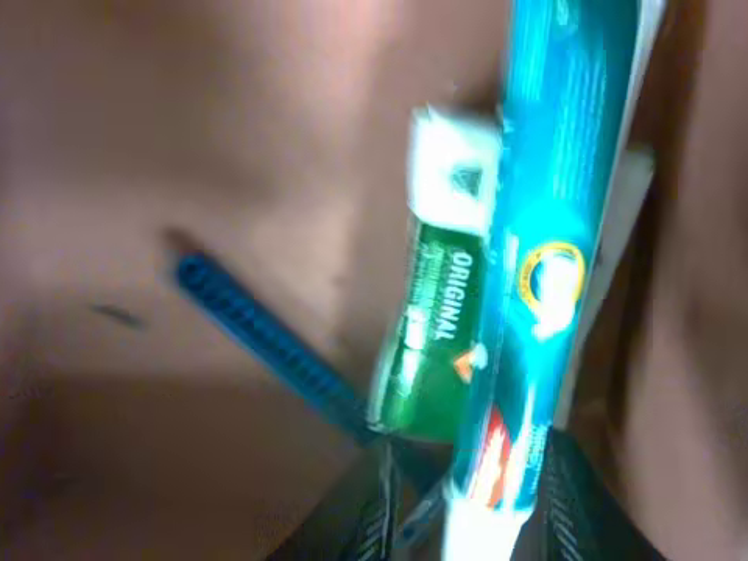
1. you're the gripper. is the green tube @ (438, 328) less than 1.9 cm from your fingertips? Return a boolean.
false
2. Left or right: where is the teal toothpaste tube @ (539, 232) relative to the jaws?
right
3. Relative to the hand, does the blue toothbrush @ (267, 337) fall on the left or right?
left
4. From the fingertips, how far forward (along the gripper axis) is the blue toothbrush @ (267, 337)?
about 6.3 cm
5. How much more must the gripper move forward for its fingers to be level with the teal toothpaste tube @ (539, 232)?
about 1.9 cm
